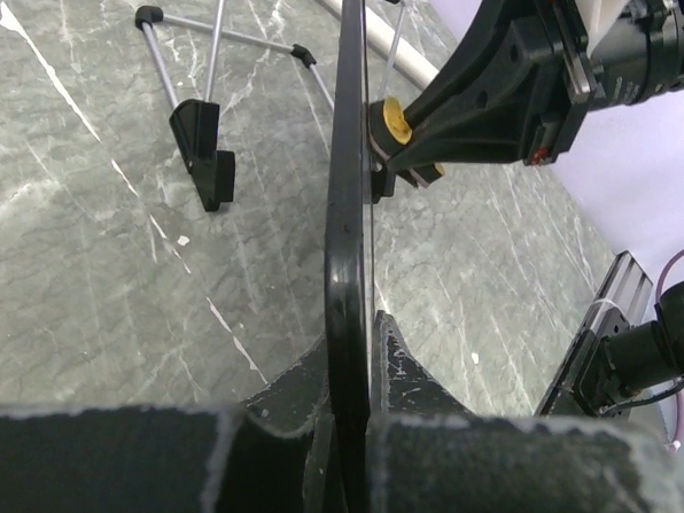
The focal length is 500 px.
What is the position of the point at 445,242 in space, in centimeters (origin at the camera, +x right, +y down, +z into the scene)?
(9.8, -1.3, 45.9)

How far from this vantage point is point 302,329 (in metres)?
0.32

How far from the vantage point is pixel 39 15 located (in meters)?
0.33

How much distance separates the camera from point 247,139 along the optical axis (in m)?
0.38

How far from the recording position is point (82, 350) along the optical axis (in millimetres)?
243

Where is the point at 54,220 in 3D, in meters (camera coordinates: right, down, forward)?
(-0.145, -0.018, 0.266)

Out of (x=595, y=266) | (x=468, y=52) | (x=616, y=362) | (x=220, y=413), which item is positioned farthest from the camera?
(x=595, y=266)

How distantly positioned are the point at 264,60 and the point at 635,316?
1.855ft

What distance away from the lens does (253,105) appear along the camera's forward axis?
39.9 cm

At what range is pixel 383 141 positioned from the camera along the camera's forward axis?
0.906ft

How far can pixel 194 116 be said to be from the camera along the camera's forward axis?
0.32 m

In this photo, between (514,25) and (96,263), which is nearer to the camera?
(514,25)

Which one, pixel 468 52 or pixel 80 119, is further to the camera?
pixel 80 119

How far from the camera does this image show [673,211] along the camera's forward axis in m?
0.68

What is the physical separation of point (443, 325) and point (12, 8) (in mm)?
357

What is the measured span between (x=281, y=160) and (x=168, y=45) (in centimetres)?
11.6

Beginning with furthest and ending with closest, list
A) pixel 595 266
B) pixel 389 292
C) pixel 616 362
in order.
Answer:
pixel 595 266 > pixel 616 362 > pixel 389 292

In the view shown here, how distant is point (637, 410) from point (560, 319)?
133 millimetres

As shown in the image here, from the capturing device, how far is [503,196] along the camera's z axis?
57.6cm

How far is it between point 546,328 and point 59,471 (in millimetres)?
514

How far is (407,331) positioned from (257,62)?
257mm

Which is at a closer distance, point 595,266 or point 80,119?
point 80,119

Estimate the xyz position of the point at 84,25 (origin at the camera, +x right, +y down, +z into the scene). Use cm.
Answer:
(-16.7, -15.1, 34.1)
